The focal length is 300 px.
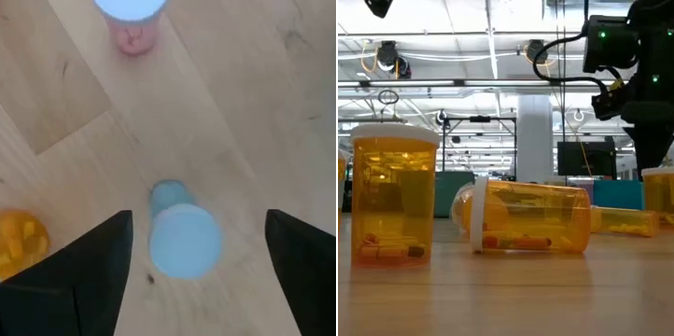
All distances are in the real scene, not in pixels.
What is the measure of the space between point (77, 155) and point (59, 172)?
13mm

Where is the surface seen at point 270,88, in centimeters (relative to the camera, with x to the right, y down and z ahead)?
(5.5, -4.3, 16.1)

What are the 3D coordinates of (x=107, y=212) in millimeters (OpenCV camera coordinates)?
(-33, 24, 164)

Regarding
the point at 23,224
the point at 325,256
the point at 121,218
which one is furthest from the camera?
the point at 23,224

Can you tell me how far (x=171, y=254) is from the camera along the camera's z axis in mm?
106

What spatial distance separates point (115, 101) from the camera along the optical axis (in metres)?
0.155

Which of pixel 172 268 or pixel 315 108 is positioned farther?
pixel 315 108

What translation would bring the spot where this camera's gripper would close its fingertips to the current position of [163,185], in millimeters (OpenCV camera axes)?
(-13, -9, 51)

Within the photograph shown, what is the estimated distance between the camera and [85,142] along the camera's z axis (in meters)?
0.156

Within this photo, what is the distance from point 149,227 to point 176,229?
0.214ft

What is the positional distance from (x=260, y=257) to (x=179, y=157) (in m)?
0.078

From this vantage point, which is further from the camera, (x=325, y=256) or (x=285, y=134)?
(x=285, y=134)

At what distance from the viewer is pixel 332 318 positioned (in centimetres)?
6.9

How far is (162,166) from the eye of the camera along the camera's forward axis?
0.533ft

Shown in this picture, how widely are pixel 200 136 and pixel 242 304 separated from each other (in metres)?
0.105

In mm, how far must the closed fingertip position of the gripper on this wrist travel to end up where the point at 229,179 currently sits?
64

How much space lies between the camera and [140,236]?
16.8 centimetres

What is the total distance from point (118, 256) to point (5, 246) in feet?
0.278

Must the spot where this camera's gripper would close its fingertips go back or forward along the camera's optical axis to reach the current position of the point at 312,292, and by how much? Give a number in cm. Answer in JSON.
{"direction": "back", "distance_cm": 3.2}

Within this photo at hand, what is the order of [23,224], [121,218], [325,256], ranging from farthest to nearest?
1. [23,224]
2. [121,218]
3. [325,256]

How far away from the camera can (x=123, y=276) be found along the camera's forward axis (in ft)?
0.303

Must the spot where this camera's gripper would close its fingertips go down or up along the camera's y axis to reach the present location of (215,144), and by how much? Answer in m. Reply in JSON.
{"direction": "up", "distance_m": 0.031}

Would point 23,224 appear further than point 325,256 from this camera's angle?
Yes

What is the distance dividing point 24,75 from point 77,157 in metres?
0.047

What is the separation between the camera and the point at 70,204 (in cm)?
16.1

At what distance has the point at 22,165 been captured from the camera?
0.155 metres

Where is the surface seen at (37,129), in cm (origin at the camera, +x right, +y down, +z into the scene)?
(-6.6, -2.0, 15.3)
